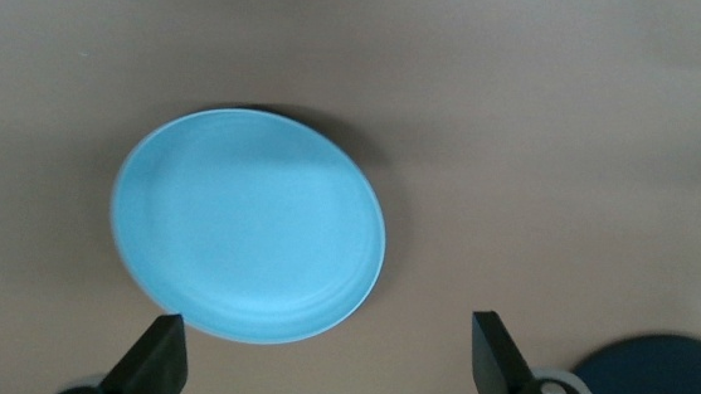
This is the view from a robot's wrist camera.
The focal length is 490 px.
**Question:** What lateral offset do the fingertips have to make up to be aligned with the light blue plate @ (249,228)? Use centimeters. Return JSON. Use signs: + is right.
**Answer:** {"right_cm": -7.5}

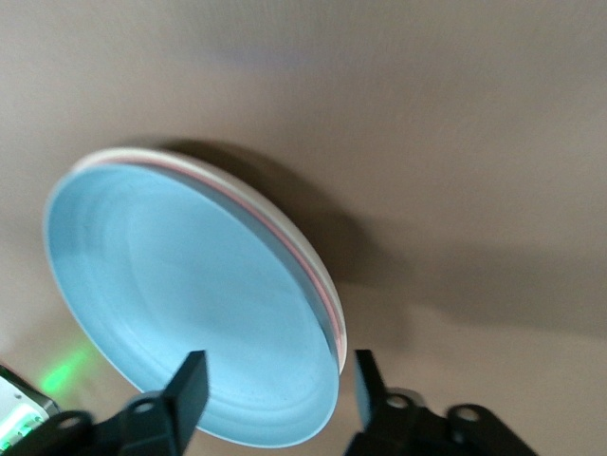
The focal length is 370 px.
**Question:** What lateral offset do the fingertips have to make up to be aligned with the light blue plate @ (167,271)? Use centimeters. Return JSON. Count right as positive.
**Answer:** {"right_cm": -7.6}

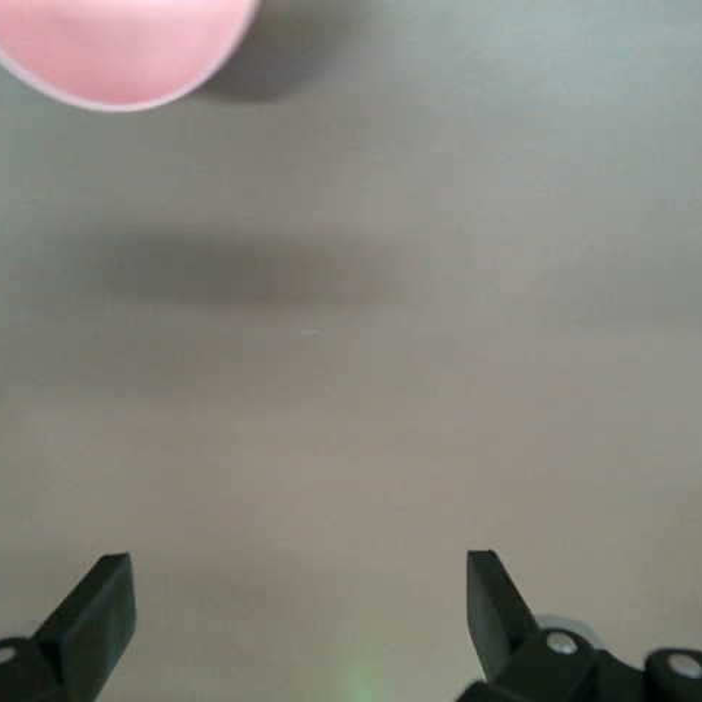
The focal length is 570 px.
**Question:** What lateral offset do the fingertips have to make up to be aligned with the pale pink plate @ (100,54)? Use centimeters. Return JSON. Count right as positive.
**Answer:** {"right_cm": -10.0}

